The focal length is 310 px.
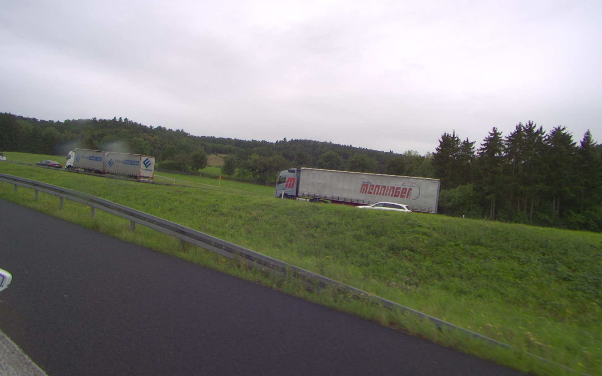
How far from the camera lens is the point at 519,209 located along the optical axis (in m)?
51.3

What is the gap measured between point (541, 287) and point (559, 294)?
1.14 ft

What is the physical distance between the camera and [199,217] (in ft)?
37.8

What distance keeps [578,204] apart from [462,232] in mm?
60726

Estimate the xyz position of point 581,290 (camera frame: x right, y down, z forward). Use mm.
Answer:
(5938, 1937, 6594)

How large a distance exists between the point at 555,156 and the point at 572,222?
1087 centimetres

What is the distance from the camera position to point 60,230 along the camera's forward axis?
721cm

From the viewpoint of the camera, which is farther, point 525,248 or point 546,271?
point 525,248

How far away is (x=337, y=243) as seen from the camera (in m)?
8.91

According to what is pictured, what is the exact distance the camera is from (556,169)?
2011 inches

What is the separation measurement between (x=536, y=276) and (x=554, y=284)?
39 centimetres

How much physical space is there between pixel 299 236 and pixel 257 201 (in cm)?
462

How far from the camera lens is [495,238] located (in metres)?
9.01

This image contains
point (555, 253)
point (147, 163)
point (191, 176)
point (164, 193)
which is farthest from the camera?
point (191, 176)

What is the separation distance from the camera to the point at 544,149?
50.9 meters

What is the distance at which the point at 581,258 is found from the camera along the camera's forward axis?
7579mm

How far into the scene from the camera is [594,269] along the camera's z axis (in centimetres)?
717

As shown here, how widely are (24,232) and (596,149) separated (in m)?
71.0

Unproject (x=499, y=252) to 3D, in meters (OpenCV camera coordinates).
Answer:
(5.20, 1.43, 8.19)

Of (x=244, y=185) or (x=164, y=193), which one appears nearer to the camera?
(x=164, y=193)

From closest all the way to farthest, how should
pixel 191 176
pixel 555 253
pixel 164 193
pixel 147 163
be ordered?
pixel 555 253, pixel 164 193, pixel 147 163, pixel 191 176

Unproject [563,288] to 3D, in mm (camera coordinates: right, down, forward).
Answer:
(5605, 1889, 6628)

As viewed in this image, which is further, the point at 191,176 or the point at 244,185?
the point at 191,176
